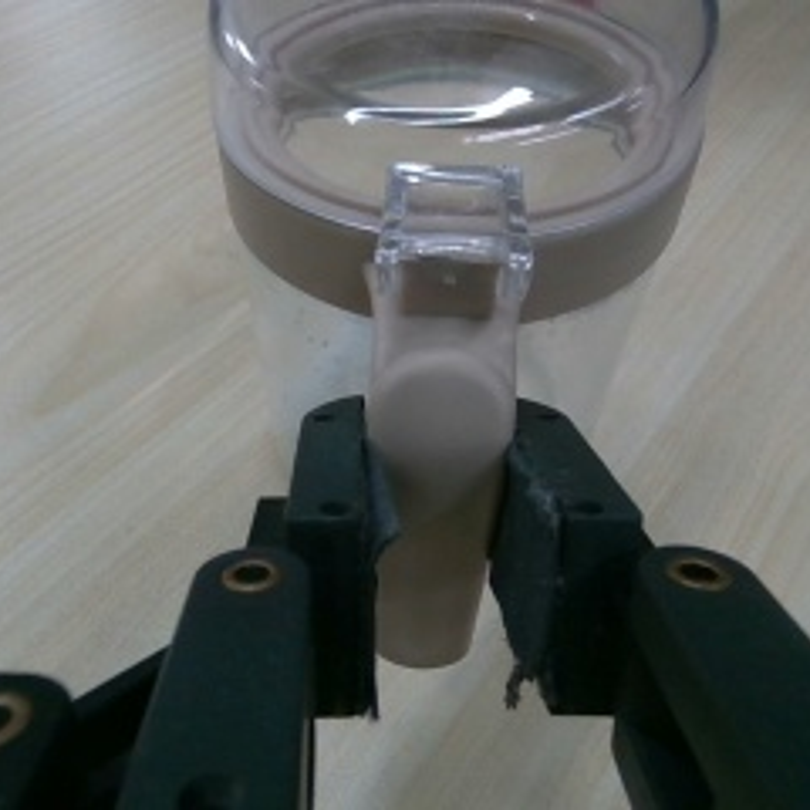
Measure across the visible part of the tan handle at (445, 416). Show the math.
Actual size ≈ 1.7 cm
Edge pixels: (365, 408), (513, 423)
Size in pixels = √((513 - 365)² + (423 - 408)²) = 149 px
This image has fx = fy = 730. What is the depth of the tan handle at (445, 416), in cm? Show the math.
Depth = focal length · actual size / size in pixels = 730 · 1.7 / 149 = 8.3 cm
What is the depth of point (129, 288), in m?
0.22
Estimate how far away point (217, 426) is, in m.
0.19
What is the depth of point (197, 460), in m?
0.18
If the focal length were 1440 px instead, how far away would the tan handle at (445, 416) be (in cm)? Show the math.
Depth = focal length · actual size / size in pixels = 1440 · 1.7 / 149 = 16.4 cm
